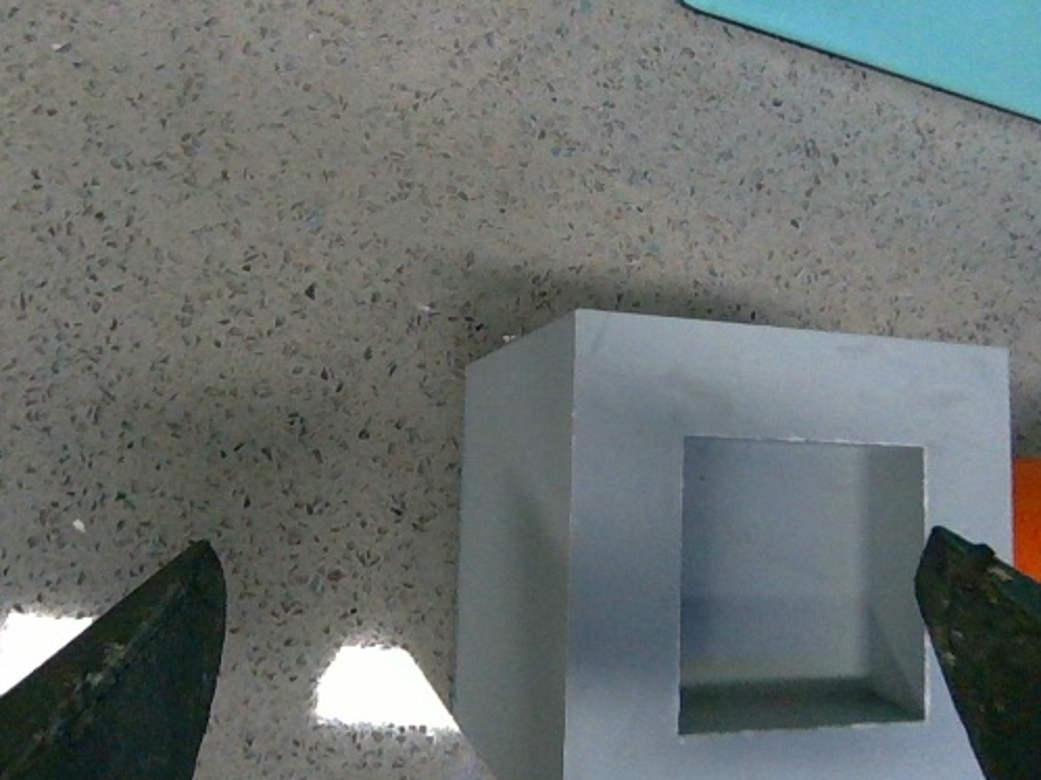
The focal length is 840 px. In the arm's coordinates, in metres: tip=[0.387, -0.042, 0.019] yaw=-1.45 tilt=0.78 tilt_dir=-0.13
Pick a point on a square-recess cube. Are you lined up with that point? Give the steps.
Square-recess cube: pixel (699, 676)
Spot straight below the gripper: (411, 582)
Gap right in the picture ≈ 0.042 m
Gap up in the picture ≈ -0.017 m
Picture right, in the arm's axes = (cos(yaw), sin(yaw)) = (cos(-1.45), sin(-1.45)) = (0.121, -0.993)
Picture up, in the arm's axes = (-sin(yaw), cos(yaw)) = (0.993, 0.121)
Move = gap right × picture right + gap up × picture up = 0.042 × (0.121, -0.993) + (-0.017) × (0.993, 0.121) = (-0.012, -0.044) m
Target = tip + move = (0.387, -0.042) + (-0.012, -0.044) = (0.375, -0.086) m
Length of the move = √((-0.012)² + (-0.044)²) = 0.046 m
Lined up (within 0.02 m)? 0.046 ≥ 0.02, so no
